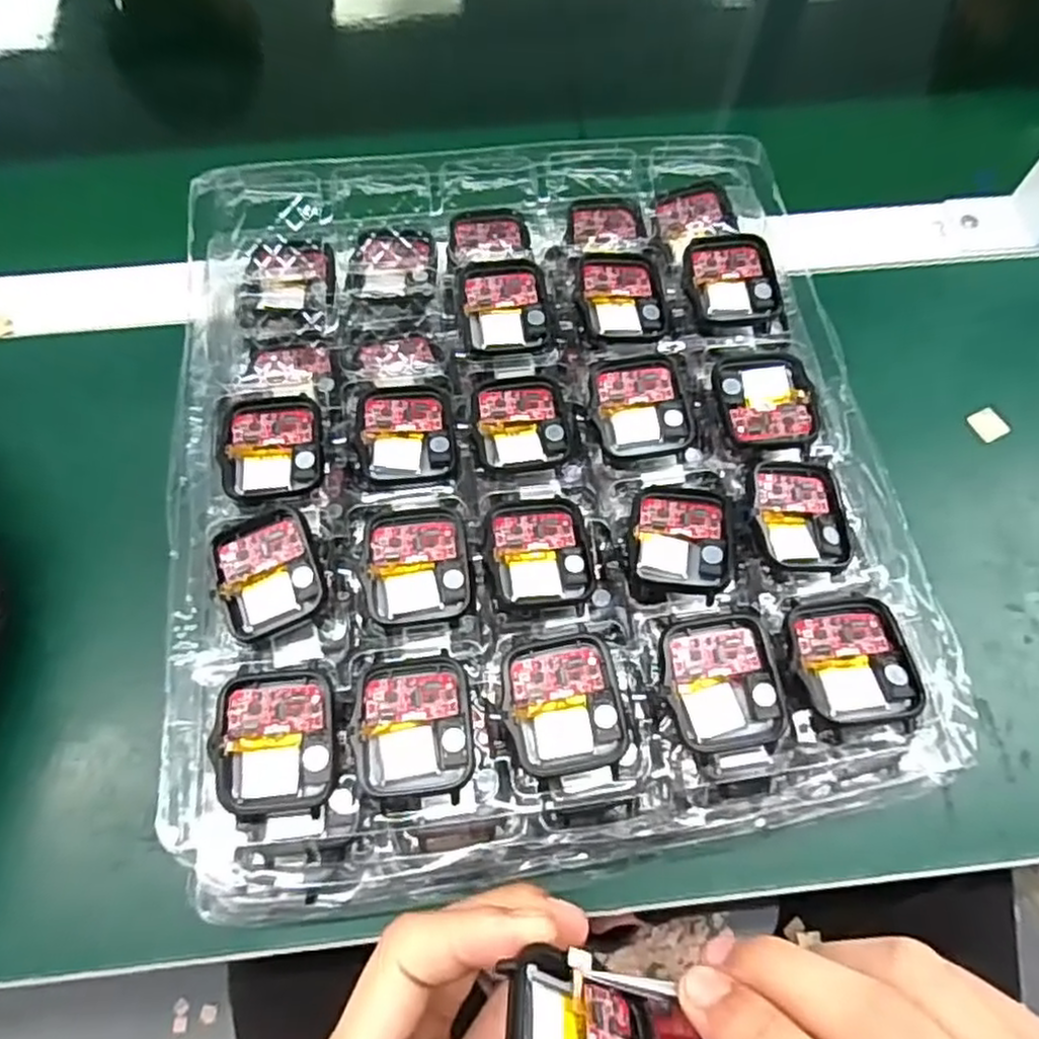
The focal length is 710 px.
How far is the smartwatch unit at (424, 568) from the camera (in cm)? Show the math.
Edge pixels: (420, 511), (419, 623)
Actual size ≈ 4.1 cm
Size in the image = sqrt((420 - 419)^2 + (623 - 511)^2) = 112 px
Depth = focal length * actual size / size in the image = 710 * 4.1 / 112 = 26.0 cm
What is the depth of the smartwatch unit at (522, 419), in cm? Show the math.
Edge pixels: (473, 425), (572, 425)
Actual size ≈ 4.0 cm
Size in the image = 572 - 473 = 99 px
Depth = focal length * actual size / size in the image = 710 * 4.0 / 99 = 28.7 cm
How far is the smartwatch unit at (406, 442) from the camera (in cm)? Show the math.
Edge pixels: (357, 436), (454, 436)
Actual size ≈ 3.8 cm
Size in the image = 454 - 357 = 97 px
Depth = focal length * actual size / size in the image = 710 * 3.8 / 97 = 27.8 cm
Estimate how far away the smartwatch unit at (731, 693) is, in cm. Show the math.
Edge pixels: (707, 619), (734, 751)
Actual size ≈ 4.5 cm
Size in the image = sqrt((734 - 707)^2 + (751 - 619)^2) = 135 px
Depth = focal length * actual size / size in the image = 710 * 4.5 / 135 = 23.7 cm
